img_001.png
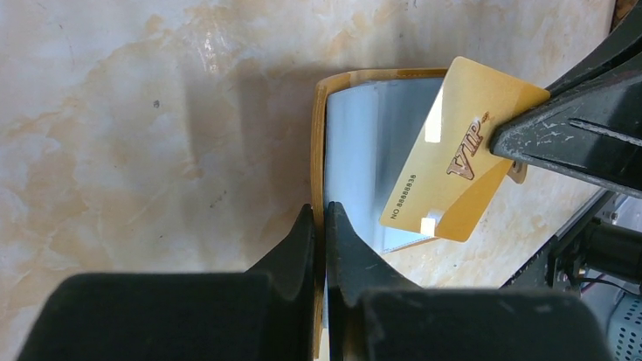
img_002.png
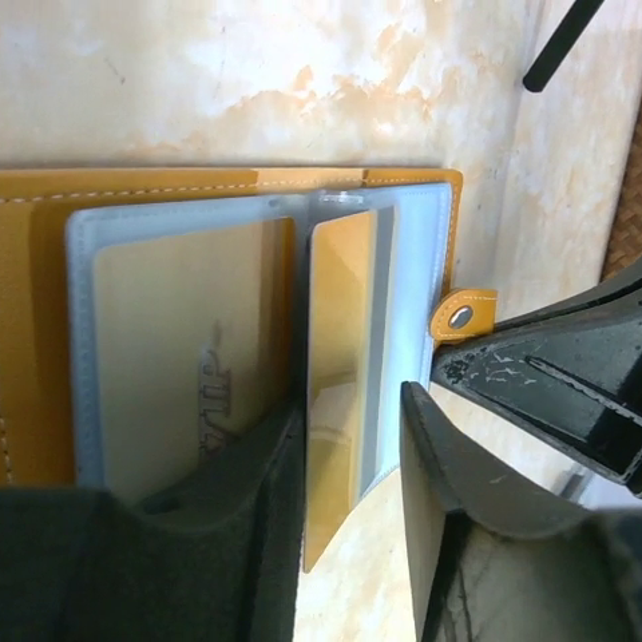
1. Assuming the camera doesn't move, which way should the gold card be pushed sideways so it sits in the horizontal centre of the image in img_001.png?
Left.
